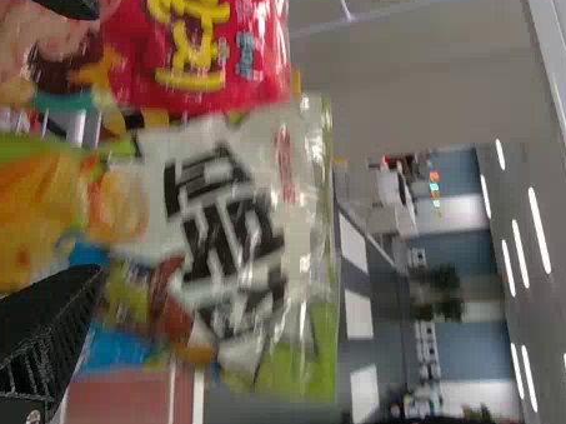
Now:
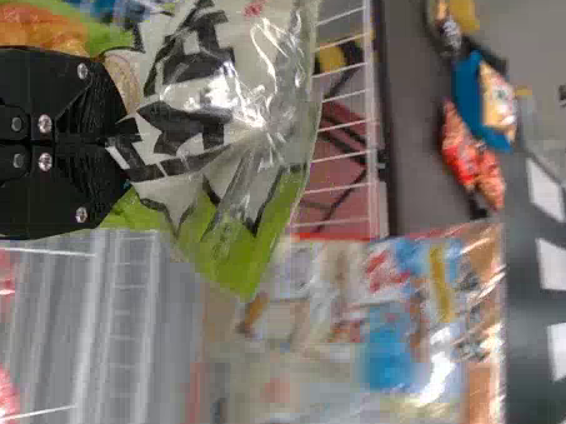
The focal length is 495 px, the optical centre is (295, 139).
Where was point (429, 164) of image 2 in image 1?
hidden
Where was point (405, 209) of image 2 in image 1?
hidden
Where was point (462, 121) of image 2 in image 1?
hidden
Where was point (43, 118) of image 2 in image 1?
moved
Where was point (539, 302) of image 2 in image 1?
[343, 351]
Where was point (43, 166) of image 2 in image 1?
moved
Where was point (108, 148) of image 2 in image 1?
moved
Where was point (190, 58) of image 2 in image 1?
moved
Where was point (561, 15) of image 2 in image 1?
[376, 100]
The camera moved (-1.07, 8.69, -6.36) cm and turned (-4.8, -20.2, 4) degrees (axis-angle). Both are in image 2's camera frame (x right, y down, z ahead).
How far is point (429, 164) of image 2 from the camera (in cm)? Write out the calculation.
Same point in image 1: hidden, so can't triangulate
Estimated depth ≈ 120.8 cm
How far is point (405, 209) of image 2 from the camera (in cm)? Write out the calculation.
Same point in image 1: hidden, so can't triangulate
Estimated depth ≈ 106.5 cm
